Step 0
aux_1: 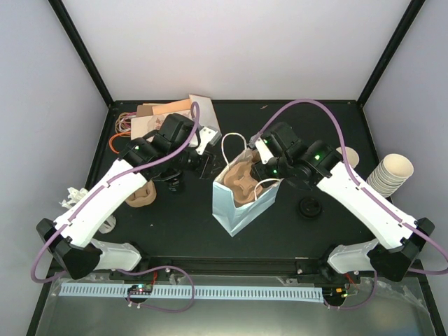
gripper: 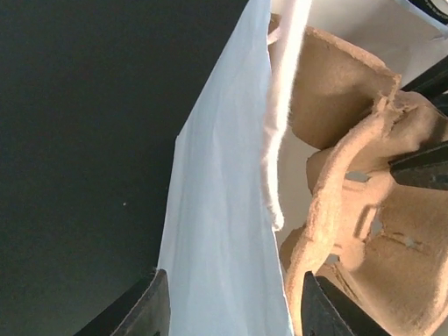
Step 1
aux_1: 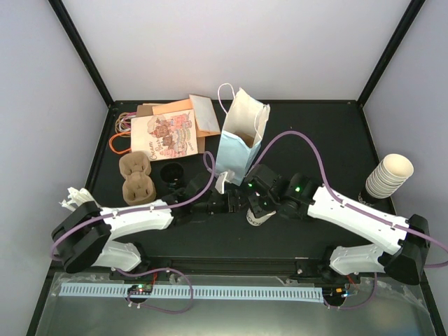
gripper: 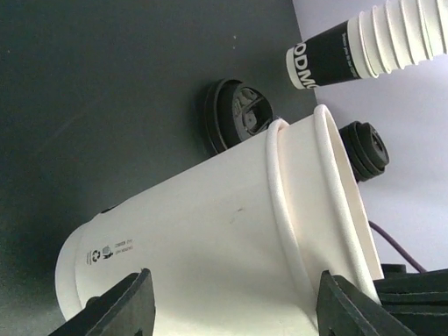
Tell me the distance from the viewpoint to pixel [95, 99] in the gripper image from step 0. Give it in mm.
377
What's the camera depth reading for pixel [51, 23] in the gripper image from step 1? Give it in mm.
209
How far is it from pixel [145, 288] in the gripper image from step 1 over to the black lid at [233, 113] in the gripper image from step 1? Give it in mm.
229
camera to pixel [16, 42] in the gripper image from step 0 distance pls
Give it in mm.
367
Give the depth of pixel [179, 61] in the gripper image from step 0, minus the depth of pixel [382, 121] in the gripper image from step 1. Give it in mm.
-149
